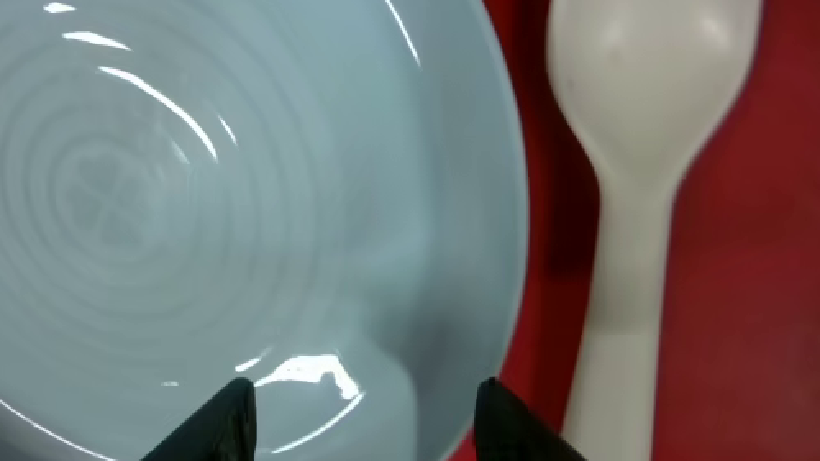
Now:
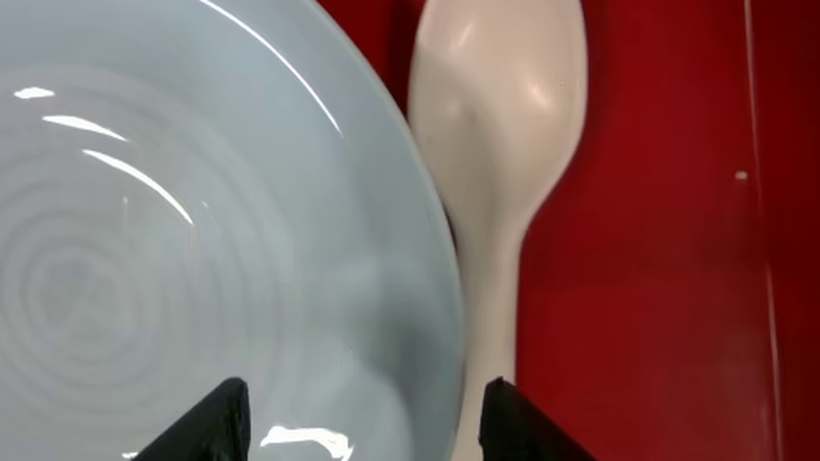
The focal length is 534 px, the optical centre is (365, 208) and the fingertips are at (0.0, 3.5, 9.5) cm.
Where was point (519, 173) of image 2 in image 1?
[674, 116]
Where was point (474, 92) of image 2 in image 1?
[631, 16]
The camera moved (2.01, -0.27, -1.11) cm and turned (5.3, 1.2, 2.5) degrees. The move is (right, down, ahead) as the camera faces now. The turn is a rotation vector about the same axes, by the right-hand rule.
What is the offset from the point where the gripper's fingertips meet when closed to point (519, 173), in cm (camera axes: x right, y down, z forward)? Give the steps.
Same point in image 1: (674, 116)
Lens distortion: small
Corrected for the turn = (674, 116) rotated by (-5.3, -1.2, -2.5) degrees = (652, 154)
Parallax in x = 652 - 519 = 133 px
Pixels from centre = 652 - 365 = 287 px
Depth = (focal length × move right - pixels from centre × move ahead) / parallax = (534 × 2.01 - 287 × (-1.11)) / 133 = (1073.34 - (-318.57)) / 133 = 1391.91 / 133 = 10.5 cm
Right of the camera = (x - centre x) × depth / focal length = (519 - 365) × 10.5 / 534 = 3.0 cm
Down from the camera = (y - centre y) × depth / focal length = (173 - 208) × 10.5 / 534 = -0.7 cm
From the fingertips = (right, down, depth) - fingertips = (3.0, -0.7, 10.5) - (0.0, 3.5, 9.5) = (3.0, -4.2, 1.0) cm
If I closed now, would that point be between the fingertips? no
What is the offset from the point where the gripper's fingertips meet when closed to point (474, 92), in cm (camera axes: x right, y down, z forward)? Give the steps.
Same point in image 1: (631, 16)
Lens distortion: small
Corrected for the turn = (631, 16) rotated by (-5.3, -1.2, -2.5) degrees = (603, 61)
Parallax in x = 603 - 474 = 129 px
Pixels from centre = 603 - 365 = 238 px
Depth = (focal length × move right - pixels from centre × move ahead) / parallax = (534 × 2.01 - 238 × (-1.11)) / 129 = (1073.34 - (-264.18)) / 129 = 1337.52 / 129 = 10.4 cm
Right of the camera = (x - centre x) × depth / focal length = (474 - 365) × 10.4 / 534 = 2.1 cm
Down from the camera = (y - centre y) × depth / focal length = (92 - 208) × 10.4 / 534 = -2.3 cm
From the fingertips = (right, down, depth) - fingertips = (2.1, -2.3, 10.4) - (0.0, 3.5, 9.5) = (2.1, -5.8, 0.9) cm
If I closed now, would that point be between the fingertips? no
